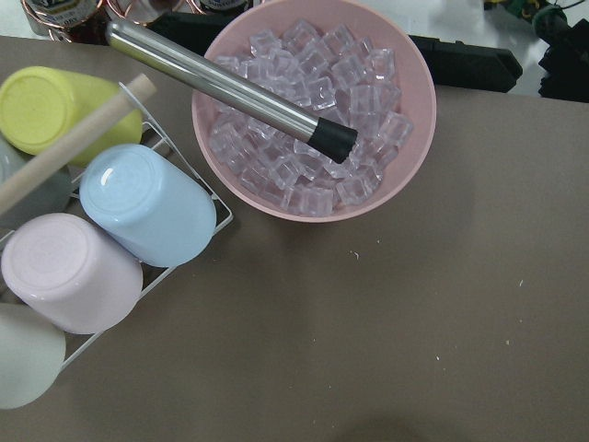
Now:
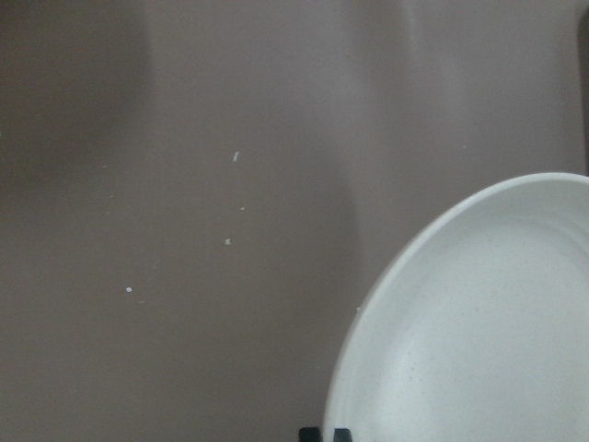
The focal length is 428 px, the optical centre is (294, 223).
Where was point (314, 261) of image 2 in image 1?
[554, 377]
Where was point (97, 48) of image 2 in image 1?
[434, 202]
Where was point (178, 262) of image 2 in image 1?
[458, 352]
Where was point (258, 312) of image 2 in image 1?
[506, 403]
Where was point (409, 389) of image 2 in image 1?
out of view
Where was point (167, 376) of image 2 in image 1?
[437, 429]
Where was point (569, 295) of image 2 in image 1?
out of view
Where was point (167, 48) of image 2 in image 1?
[477, 208]
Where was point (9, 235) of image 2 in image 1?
[363, 307]
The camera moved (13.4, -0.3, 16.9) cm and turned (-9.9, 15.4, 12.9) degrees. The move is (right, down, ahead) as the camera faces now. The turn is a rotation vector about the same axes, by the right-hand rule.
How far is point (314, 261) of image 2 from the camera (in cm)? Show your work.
Same point in image 1: (554, 377)
Lens distortion: small
With the camera's turn undone = (554, 377) rotated by (9.9, -15.4, -12.9) degrees = (426, 245)
Parallax in x = 426 − 314 = 112 px
Pixels from centre = 426 − 294 = 132 px
Depth = (focal length × move right − pixels from centre × move ahead) / parallax = (428 × 13.4 − 132 × 16.9) / 112 = (5735.2 − 2230.8) / 112 = 3504.4 / 112 = 31.3 cm
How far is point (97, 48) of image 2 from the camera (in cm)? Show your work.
Same point in image 1: (434, 202)
Lens distortion: small
With the camera's turn undone = (434, 202) rotated by (9.9, -15.4, -12.9) degrees = (301, 112)
Parallax in x = 301 − 97 = 204 px
Pixels from centre = 301 − 294 = 7 px
Depth = (focal length × move right − pixels from centre × move ahead) / parallax = (428 × 13.4 − 7 × 16.9) / 204 = (5735.2 − 118.3) / 204 = 5616.9 / 204 = 27.5 cm
